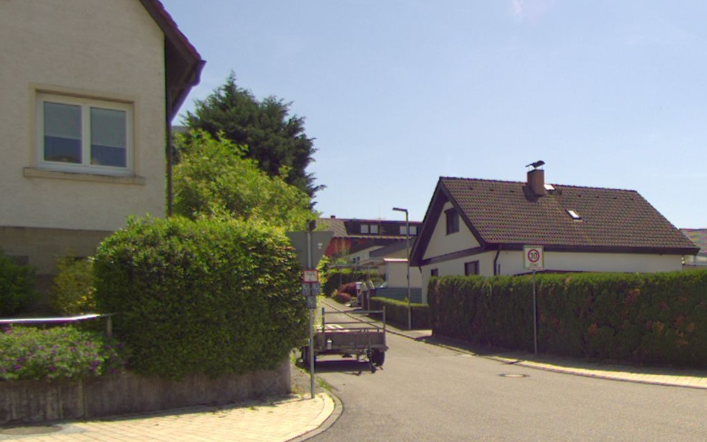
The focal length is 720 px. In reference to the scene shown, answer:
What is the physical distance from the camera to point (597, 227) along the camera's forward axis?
35.1 m

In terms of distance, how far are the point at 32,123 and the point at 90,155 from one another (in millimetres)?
985

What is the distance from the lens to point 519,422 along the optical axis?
8931 millimetres

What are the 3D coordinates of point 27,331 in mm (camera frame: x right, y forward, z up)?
(-3992, 9487, -1348)

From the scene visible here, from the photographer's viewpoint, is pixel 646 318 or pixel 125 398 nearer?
pixel 125 398

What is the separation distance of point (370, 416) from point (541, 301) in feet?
37.7

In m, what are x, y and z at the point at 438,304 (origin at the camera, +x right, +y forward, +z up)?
(3.24, 26.93, -3.04)

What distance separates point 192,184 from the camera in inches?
580

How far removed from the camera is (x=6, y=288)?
1165cm

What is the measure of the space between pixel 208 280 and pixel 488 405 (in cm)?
452

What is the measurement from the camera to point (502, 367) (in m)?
16.7

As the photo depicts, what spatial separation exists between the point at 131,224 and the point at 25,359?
2.48 m

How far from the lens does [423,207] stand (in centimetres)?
3886

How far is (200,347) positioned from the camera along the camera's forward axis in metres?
10.7

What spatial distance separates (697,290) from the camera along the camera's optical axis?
52.8 feet

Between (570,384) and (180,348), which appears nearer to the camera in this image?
(180,348)

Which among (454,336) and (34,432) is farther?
(454,336)

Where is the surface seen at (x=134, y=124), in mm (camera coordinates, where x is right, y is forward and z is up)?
(-3756, 13576, 1569)

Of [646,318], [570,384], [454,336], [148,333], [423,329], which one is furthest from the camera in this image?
[423,329]

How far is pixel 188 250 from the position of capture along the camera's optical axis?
1065cm

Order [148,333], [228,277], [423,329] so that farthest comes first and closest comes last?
[423,329], [228,277], [148,333]

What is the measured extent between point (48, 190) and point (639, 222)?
3113 centimetres

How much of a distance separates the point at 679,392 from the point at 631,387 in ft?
3.32
